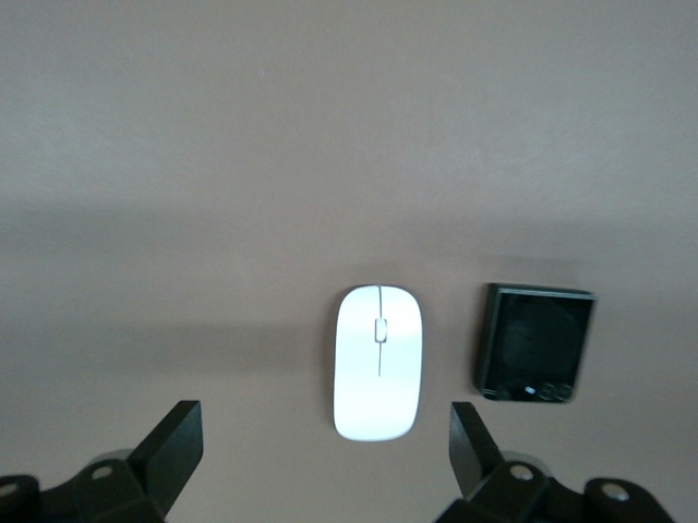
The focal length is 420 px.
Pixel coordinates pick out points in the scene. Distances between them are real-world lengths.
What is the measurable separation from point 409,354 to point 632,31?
0.255m

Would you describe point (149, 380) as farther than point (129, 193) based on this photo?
Yes

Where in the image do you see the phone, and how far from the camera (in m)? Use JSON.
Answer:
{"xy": [533, 342], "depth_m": 0.293}

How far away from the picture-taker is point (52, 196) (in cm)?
25.7

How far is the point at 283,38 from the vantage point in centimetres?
25.3

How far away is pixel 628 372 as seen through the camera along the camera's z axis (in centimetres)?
31.9

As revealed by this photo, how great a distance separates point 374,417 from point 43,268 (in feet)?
0.763

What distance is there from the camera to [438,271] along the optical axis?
28.9cm

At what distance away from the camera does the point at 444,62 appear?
0.265 m

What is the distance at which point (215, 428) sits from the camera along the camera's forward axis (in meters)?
0.295

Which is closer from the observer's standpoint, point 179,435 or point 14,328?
point 179,435

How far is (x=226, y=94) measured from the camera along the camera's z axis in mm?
256

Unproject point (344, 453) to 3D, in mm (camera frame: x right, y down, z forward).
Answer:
(-6, 137, 308)

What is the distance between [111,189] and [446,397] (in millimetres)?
264

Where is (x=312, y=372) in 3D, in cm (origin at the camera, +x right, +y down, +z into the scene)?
(-2.8, 7.4, 29.4)

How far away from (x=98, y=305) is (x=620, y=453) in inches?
15.72

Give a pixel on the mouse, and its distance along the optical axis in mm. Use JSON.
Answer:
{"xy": [377, 361], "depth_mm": 271}

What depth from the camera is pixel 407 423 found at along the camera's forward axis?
0.927ft
